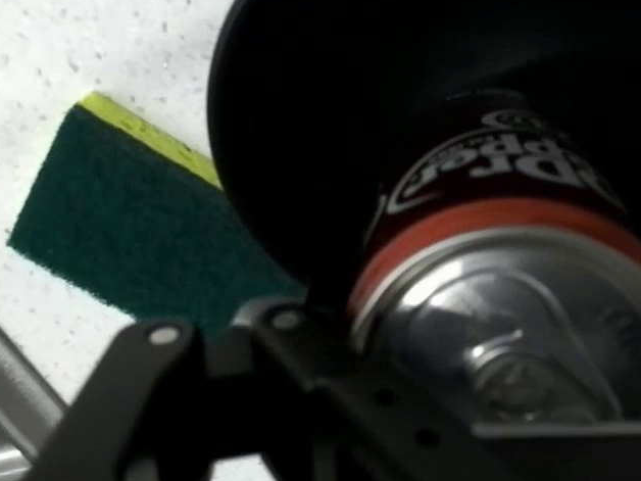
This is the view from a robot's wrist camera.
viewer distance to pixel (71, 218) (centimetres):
26.0
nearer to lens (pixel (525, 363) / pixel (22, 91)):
pixel (525, 363)
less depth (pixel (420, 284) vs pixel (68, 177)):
pixel (420, 284)
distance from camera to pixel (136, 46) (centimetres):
24.2
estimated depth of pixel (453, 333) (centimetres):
12.5
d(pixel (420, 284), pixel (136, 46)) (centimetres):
15.6
